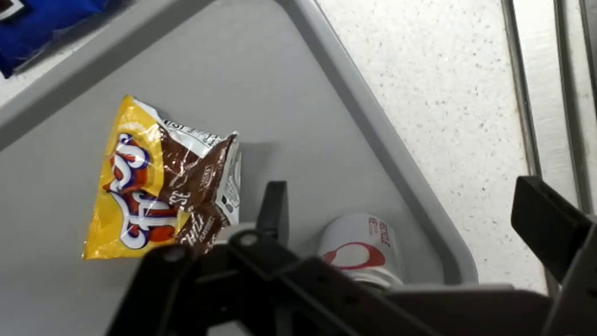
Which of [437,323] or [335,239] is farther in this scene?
[335,239]

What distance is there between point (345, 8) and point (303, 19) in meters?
0.031

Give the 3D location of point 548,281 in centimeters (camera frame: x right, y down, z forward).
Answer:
(17.5, 7.9, 29.0)

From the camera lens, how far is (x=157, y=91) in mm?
300

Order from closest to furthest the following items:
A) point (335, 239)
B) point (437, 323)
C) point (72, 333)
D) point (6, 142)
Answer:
point (437, 323) → point (335, 239) → point (6, 142) → point (72, 333)

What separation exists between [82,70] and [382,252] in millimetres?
229

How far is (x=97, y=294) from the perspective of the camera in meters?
0.340

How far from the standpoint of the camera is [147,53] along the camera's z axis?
0.295 meters

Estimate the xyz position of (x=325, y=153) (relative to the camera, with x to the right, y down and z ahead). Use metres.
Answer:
(0.019, -0.010, 0.292)

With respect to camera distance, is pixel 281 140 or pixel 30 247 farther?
pixel 30 247

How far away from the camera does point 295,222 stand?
305 millimetres

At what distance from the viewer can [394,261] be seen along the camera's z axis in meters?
0.229

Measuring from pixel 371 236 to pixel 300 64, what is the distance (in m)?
0.123

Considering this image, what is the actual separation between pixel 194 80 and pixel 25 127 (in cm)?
13.1

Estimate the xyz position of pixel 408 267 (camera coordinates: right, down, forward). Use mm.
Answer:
(78, 70, 300)

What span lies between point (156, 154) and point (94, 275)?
4.77 inches

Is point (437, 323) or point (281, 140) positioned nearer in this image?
point (437, 323)

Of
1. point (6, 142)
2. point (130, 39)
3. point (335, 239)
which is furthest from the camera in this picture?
point (6, 142)

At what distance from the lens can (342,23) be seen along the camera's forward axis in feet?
0.904

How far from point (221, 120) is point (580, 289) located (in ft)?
0.819

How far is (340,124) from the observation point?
0.287m

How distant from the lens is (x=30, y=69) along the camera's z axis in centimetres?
31.3

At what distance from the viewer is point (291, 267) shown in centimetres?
9.8
